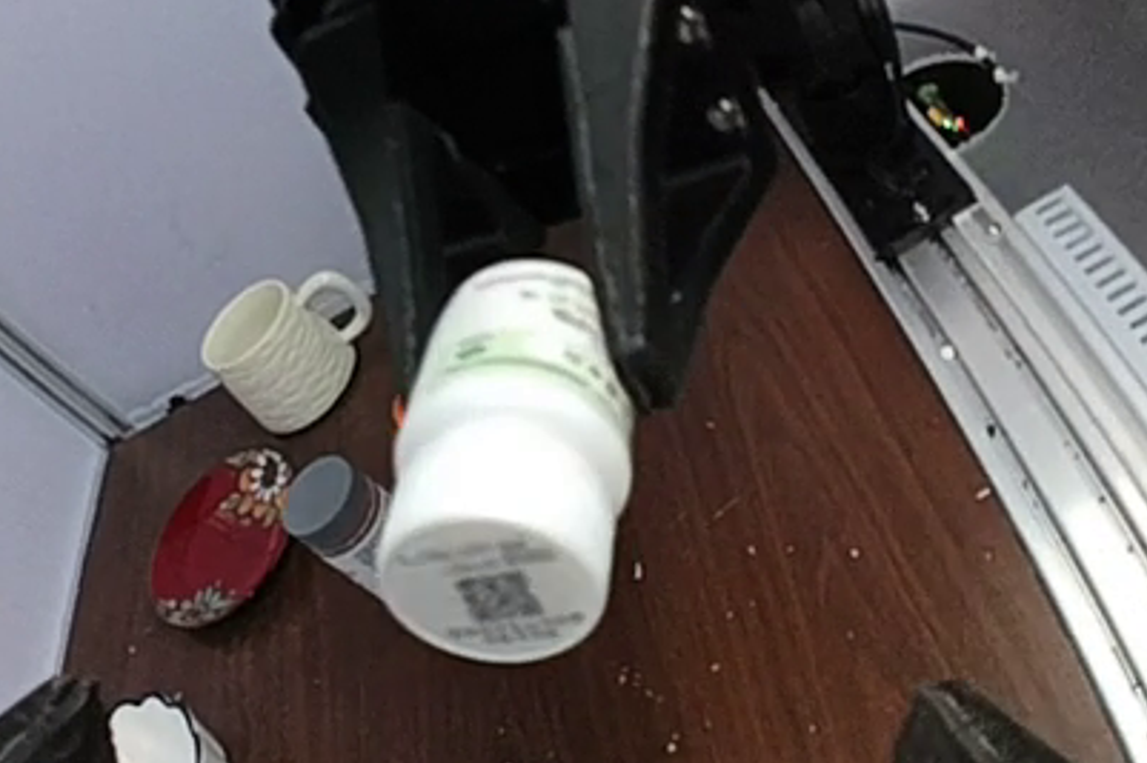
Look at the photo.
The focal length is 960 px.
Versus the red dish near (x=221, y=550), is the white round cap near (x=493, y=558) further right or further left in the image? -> right
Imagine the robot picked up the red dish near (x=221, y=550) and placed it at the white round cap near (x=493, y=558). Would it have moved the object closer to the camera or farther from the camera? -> closer
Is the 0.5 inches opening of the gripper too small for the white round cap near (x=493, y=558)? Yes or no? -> yes
